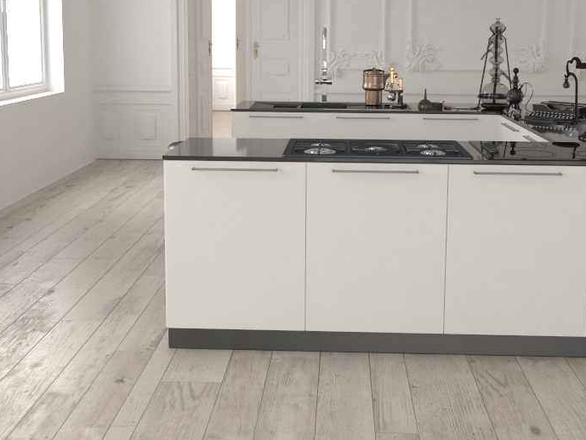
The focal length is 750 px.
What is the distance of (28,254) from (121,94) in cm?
365

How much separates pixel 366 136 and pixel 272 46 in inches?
145

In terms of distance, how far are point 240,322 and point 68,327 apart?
0.91 m

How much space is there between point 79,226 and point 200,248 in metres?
2.49

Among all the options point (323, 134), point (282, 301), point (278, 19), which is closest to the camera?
point (282, 301)

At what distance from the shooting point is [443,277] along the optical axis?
3.36m

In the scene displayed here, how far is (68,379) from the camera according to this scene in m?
3.25

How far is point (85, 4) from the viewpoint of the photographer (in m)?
7.84

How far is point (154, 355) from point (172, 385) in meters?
0.32

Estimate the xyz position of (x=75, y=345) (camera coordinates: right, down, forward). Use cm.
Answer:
(-99, 57, 357)

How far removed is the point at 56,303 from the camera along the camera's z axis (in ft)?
13.4

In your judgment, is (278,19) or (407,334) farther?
(278,19)

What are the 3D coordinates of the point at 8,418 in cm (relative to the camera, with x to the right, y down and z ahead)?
(-105, 72, 295)

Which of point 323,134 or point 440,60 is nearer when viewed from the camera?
point 323,134

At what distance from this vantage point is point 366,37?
7.93 m

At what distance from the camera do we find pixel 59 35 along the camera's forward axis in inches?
286

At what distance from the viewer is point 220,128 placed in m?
11.0

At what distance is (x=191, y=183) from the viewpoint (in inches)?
131

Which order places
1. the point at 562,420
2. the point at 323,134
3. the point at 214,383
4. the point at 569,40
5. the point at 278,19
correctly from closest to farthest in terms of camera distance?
1. the point at 562,420
2. the point at 214,383
3. the point at 323,134
4. the point at 569,40
5. the point at 278,19

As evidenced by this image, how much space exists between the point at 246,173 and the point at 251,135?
80.9 inches

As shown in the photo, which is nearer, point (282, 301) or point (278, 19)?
point (282, 301)

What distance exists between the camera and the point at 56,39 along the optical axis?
7268 millimetres

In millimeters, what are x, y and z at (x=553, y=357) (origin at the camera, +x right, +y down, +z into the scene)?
(1163, 606, 3432)
